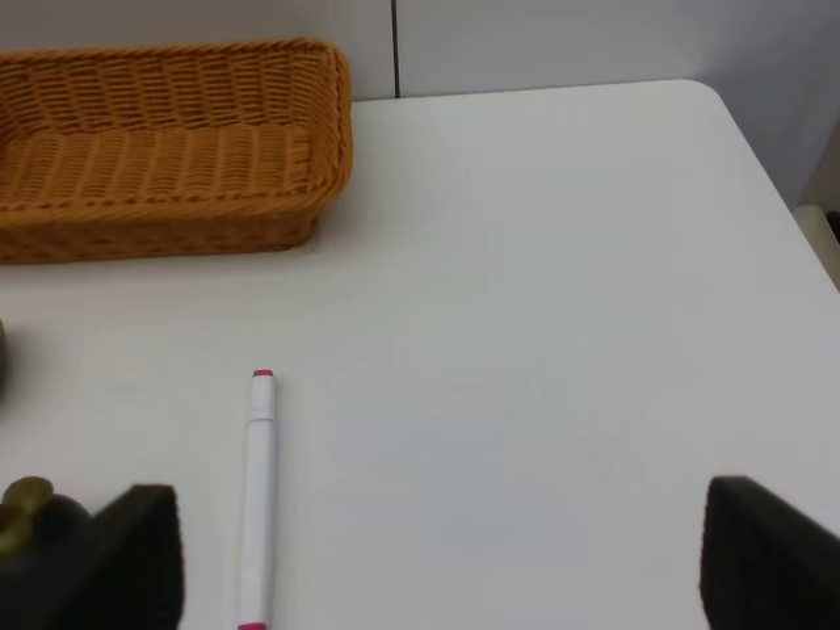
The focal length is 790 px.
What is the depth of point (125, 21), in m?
0.616
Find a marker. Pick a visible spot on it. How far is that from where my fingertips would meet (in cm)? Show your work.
Where the fingertips would meet: at (447, 521), depth ≈ 12.0 cm
Marker: at (259, 499), depth ≈ 40.7 cm
Forward = object depth - fingertip depth = 40.7 - 12.0 = 28.7 cm
Right of the fingertips ≈ -8.6 cm
Down from the fingertips ≈ 6.2 cm
Straight-line distance = √(forward² + right² + down²) = √(28.7² + (-8.6)² + 6.2²) = 30.6 cm
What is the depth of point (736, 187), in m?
0.586
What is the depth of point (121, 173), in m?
0.598
